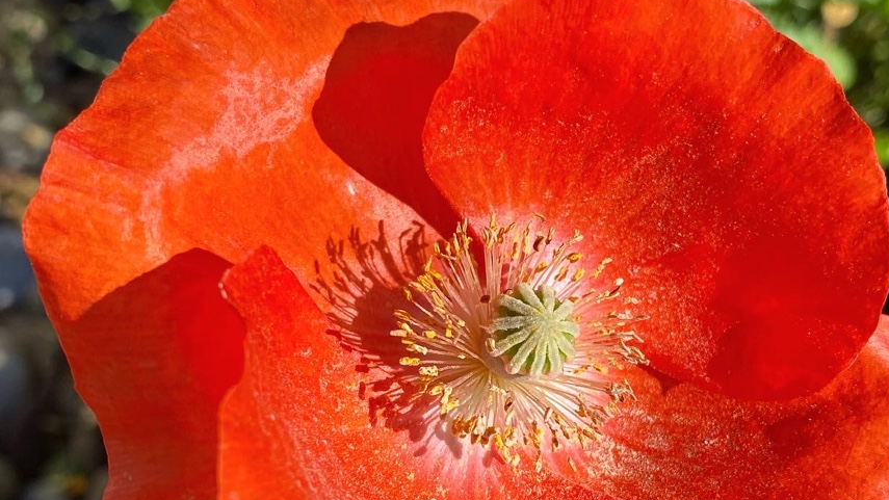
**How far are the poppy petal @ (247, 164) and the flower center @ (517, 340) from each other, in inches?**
Roughly 1 in

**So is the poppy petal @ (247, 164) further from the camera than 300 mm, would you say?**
No

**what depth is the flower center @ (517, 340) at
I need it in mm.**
Roughly 132 mm

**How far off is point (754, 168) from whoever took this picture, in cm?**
Roughly 13 cm

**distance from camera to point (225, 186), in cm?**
Roughly 12 cm

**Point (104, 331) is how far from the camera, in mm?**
Roughly 117 mm

